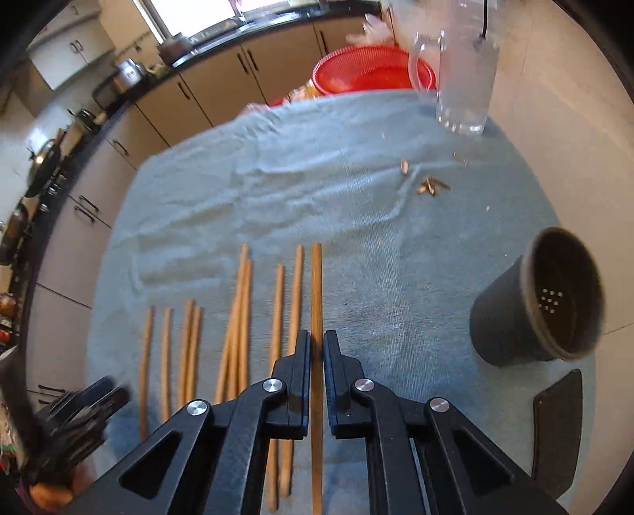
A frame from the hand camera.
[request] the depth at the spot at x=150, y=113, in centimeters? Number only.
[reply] 98.0
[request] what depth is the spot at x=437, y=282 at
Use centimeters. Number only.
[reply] 19.4
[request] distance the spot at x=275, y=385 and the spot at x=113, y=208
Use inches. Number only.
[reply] 50.2
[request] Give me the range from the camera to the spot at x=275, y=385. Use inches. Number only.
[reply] 3.0
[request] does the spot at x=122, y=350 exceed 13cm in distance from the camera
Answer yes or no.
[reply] Yes
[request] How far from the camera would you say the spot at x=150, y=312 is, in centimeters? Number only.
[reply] 24.9
